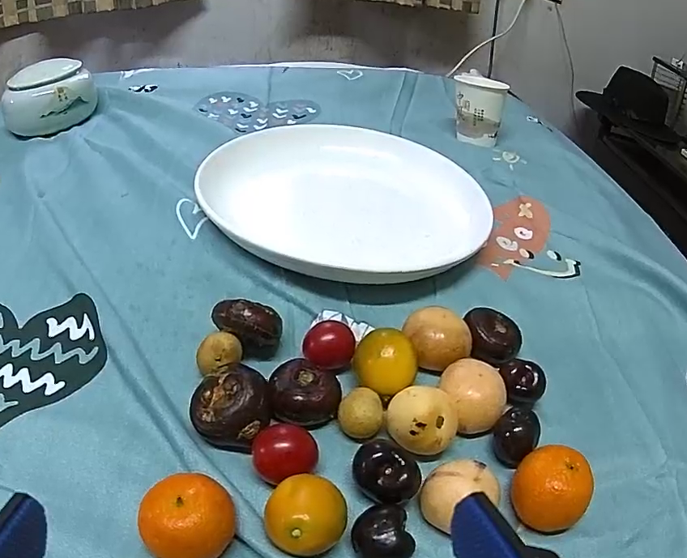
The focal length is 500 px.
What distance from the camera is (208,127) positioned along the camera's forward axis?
1.882 ft

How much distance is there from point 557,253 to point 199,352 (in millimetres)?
339

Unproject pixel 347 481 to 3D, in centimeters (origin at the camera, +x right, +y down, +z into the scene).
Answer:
(0.5, 10.4, 24.3)

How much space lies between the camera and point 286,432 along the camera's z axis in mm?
234

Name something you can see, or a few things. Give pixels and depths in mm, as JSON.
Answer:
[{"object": "teal cloth", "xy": [53, 229], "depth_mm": 377}]

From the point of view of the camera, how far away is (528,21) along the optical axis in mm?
1232

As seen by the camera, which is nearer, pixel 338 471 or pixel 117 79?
pixel 338 471

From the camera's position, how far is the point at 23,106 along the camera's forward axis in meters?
0.525

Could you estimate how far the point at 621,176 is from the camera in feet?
3.930

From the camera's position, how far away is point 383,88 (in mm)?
742

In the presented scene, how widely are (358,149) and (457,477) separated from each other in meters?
0.377

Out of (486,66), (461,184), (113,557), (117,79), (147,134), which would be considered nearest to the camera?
(113,557)

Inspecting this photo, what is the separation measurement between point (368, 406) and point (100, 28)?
4.109ft

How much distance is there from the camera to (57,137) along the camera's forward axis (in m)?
0.553

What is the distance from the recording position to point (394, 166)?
509 millimetres

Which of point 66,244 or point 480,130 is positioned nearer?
point 66,244

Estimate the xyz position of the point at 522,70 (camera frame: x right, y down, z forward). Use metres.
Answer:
(0.544, -0.618, 1.317)

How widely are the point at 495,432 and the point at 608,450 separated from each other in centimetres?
9.0
